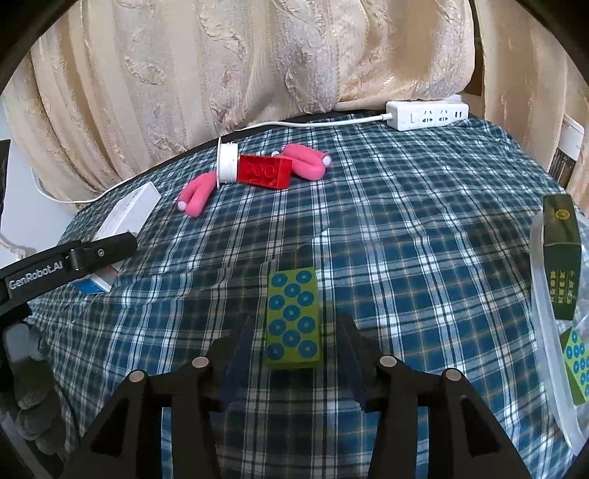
(1) depth check: the white power strip at [427, 112] beyond the red toy brick at [263, 171]?
a) Yes b) No
Solution: a) Yes
(2) Which one is more in the foreground, the white cap at [228, 162] or point [212, 324]?
a) the white cap at [228, 162] b) point [212, 324]
Solution: b) point [212, 324]
(3) I need the actual distance from the white power strip at [427, 112] to the white cap at [228, 162], not the on-screen one.
a) 44.0 cm b) 31.4 cm
Solution: b) 31.4 cm
(4) Where along the depth axis is point [373, 288], counting from the camera?
a) 8.2 cm b) 4.8 cm c) 14.0 cm
Solution: c) 14.0 cm
(5) Nearer to camera: point [423, 235], or point [419, 163]?
a) point [419, 163] b) point [423, 235]
Solution: b) point [423, 235]
(6) I'd like the distance from the camera to point [476, 217].
a) 7.9 cm b) 15.3 cm c) 29.5 cm
Solution: b) 15.3 cm
(7) How far do you reckon the red toy brick at [263, 171] is from point [330, 309]?
a) 8.0 cm b) 2.0 cm c) 4.0 cm d) 16.0 cm
Solution: d) 16.0 cm
